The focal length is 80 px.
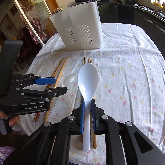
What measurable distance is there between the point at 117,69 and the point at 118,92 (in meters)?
0.062

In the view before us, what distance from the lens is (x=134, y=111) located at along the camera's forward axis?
0.125 meters

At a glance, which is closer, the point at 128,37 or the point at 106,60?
the point at 106,60

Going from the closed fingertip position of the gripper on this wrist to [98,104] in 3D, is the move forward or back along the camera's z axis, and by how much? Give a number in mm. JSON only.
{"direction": "forward", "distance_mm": 31}

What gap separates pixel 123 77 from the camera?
17.0 cm

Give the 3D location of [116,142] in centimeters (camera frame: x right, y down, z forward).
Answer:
(2.5, 4.6, 4.2)

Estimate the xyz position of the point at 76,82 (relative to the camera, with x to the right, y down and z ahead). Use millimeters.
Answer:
(-15, -2, 203)

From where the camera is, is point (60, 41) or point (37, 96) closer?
point (37, 96)

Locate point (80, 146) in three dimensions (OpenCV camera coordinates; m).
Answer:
(-0.006, 0.134, 0.123)

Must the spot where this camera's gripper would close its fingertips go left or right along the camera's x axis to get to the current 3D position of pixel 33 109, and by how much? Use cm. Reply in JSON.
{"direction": "left", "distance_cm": 8.2}

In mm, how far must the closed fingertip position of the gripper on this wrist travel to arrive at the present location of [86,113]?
15

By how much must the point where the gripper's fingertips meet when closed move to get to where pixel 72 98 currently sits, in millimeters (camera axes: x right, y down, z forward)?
(-31, -1, 56)

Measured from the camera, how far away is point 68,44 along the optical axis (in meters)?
0.261

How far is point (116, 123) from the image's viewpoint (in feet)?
0.211

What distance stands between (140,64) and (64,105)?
0.769 feet

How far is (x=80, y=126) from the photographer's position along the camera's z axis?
2.81 inches

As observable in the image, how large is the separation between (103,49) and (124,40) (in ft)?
0.332

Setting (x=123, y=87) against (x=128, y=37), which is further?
(x=128, y=37)

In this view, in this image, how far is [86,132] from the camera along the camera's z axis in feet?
0.347

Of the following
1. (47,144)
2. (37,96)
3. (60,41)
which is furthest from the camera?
(60,41)

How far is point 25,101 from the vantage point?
91mm

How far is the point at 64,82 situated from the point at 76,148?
0.171 metres

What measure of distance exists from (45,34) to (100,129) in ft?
4.868

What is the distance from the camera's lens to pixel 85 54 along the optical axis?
241 millimetres

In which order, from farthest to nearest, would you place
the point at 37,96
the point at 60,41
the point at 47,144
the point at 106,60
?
1. the point at 60,41
2. the point at 106,60
3. the point at 37,96
4. the point at 47,144

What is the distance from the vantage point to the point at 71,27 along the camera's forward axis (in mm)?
191

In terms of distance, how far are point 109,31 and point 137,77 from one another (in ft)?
0.853
